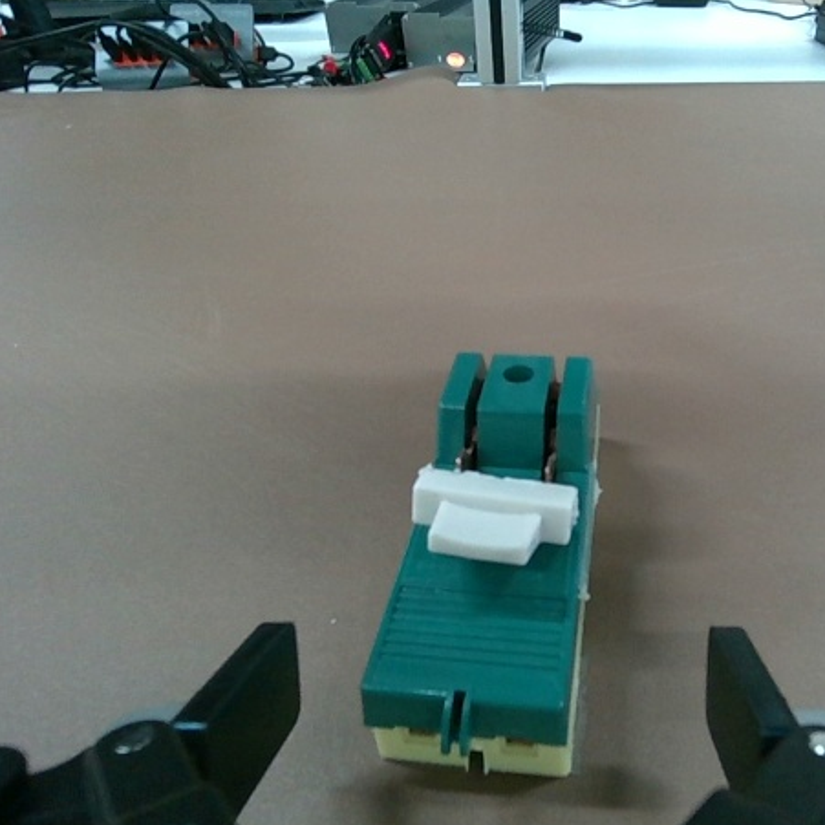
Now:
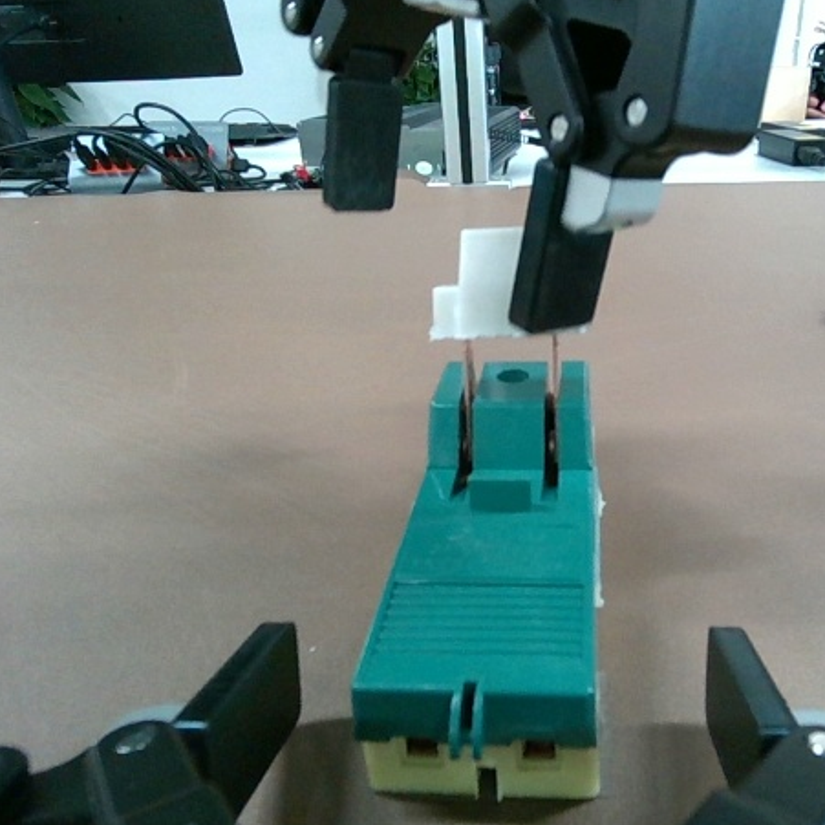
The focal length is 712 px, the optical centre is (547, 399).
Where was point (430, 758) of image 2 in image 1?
[428, 738]
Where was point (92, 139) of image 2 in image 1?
[115, 30]
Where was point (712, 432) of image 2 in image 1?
[718, 402]
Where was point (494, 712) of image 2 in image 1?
[479, 717]
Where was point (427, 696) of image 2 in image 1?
[423, 699]
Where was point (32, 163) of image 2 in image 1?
[59, 49]
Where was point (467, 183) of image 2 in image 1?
[498, 83]
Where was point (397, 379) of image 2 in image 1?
[418, 330]
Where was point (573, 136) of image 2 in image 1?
moved
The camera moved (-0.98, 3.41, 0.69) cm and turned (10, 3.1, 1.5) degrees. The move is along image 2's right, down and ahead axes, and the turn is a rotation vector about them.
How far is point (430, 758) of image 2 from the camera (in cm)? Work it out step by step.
In image 1: (428, 738)
Lens distortion: small
With the camera's turn undone = (428, 738) rotated by (-10, -3.1, -1.5) degrees = (384, 915)
Disparity in y = 915 - 758 = 157 px
Pixels from centre = 915 - 399 = 516 px
Depth = (focal length × move down - pixels from centre × move ahead) / disparity = (712 × 3.41 - 516 × 0.69) / 157 = (2427.92 - 356.04) / 157 = 2071.88 / 157 = 13.2 cm
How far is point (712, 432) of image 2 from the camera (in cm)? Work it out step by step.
In image 1: (718, 402)
Lens distortion: small
With the camera's turn undone = (718, 402) rotated by (-10, -3.1, -1.5) degrees = (682, 523)
Disparity in y = 523 - 432 = 91 px
Pixels from centre = 523 - 399 = 124 px
Depth = (focal length × move down - pixels from centre × move ahead) / disparity = (712 × 3.41 - 124 × 0.69) / 91 = (2427.92 - 85.56) / 91 = 2342.36 / 91 = 25.7 cm
